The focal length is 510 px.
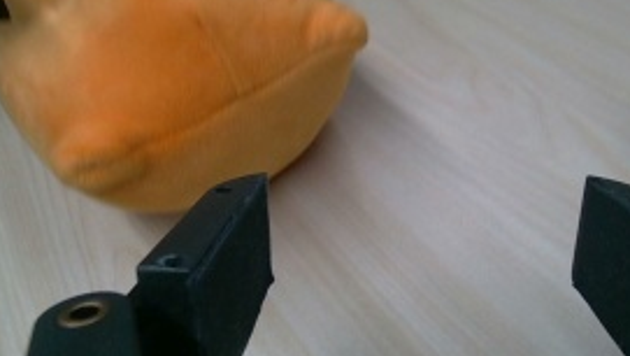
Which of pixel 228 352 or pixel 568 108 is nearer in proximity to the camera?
pixel 228 352

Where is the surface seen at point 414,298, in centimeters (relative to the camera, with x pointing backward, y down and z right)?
(-17.8, 4.3, 3.6)

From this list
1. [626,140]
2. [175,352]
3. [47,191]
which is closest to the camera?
[175,352]

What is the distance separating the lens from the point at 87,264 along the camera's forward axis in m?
0.216

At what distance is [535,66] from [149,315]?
22.6 cm

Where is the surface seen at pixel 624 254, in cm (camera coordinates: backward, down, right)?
(-7.8, 1.3, 5.1)

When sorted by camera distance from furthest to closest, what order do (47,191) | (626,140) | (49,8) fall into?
(47,191) > (626,140) > (49,8)

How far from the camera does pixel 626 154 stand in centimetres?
19.6

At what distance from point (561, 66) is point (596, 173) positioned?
0.067 m

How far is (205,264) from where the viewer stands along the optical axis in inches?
2.77

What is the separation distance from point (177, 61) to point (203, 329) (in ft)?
0.374

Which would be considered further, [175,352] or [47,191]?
[47,191]

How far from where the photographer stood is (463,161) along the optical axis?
211 millimetres

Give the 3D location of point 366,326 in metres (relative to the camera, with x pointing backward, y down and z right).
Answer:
(-0.175, 0.052, 0.018)

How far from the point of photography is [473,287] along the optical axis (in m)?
0.176

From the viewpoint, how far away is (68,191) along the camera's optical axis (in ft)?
0.798

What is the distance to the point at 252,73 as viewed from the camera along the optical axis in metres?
0.170

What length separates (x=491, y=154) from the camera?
0.689ft

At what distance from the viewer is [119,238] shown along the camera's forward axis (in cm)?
22.1

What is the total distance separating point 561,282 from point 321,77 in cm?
11.3

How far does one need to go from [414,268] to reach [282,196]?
0.065 metres

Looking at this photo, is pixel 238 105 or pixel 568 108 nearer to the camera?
pixel 238 105

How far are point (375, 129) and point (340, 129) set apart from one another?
1.6cm
